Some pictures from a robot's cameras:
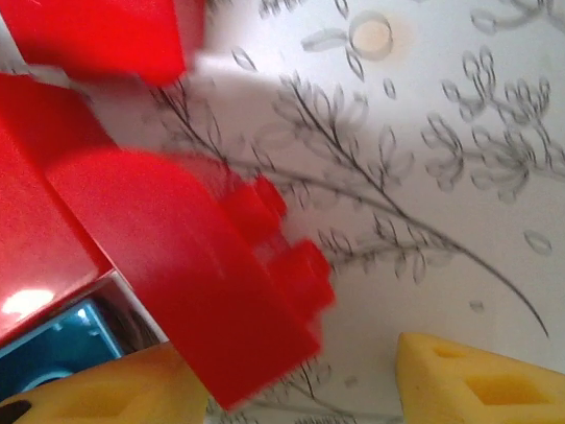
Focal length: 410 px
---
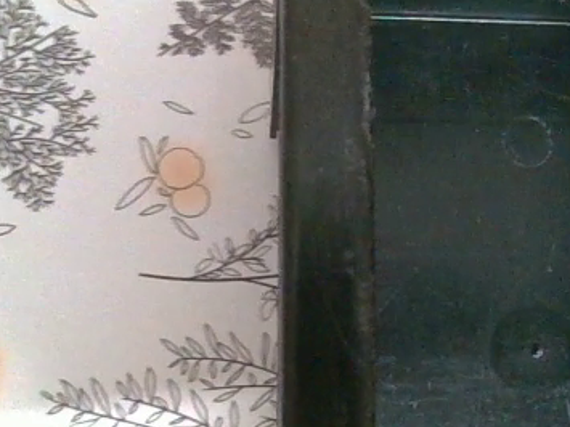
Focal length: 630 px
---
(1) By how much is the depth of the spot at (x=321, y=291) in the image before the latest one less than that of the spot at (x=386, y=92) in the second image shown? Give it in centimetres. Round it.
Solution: 7cm
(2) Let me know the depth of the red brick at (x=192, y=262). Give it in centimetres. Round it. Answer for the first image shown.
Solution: about 6cm
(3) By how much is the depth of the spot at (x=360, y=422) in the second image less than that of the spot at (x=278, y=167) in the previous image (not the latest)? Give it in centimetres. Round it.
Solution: 3cm
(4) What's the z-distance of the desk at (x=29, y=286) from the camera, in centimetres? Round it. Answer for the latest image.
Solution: about 14cm
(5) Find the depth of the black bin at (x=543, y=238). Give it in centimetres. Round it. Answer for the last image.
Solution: about 14cm
